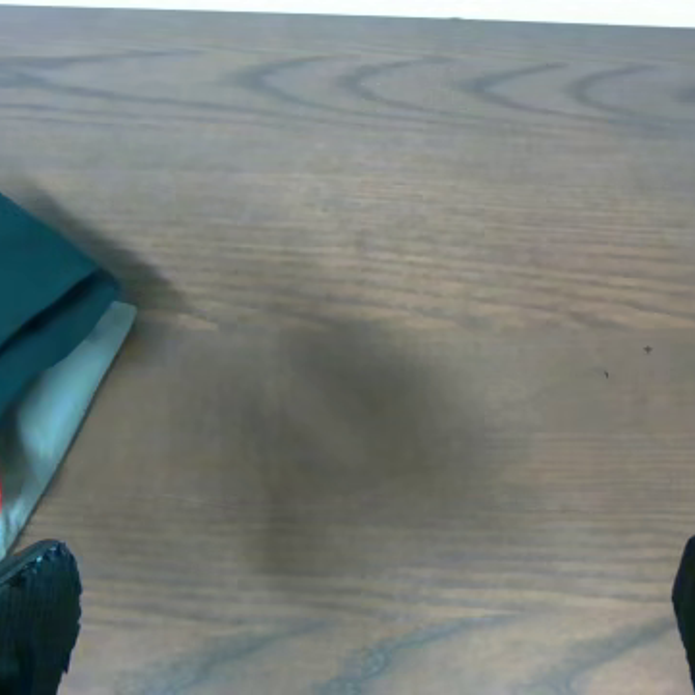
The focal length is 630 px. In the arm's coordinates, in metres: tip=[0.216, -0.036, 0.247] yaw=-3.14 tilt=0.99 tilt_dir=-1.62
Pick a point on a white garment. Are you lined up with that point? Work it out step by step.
White garment: at (33, 437)
Spot straight below the gripper: (324, 672)
Gap right in the image ≈ -0.164 m
Gap up in the image ≈ 0.110 m
Image right, in the arm's axes = (cos(yaw), sin(yaw)) = (cos(-3.14), sin(-3.14)) = (-1.000, -0.002)
Image up, in the arm's axes = (-sin(yaw), cos(yaw)) = (0.002, -1.000)
Move = gap right × image right + gap up × image up = -0.164 × (-1.000, -0.002) + 0.110 × (0.002, -1.000) = (0.164, -0.110) m
Goal = tip + move = (0.216, -0.036) + (0.164, -0.110) = (0.380, -0.146) m
Distance to move = √(0.164² + (-0.110)²) = 0.197 m
Lined up (within 0.02 m)? 0.197 ≥ 0.02, so no
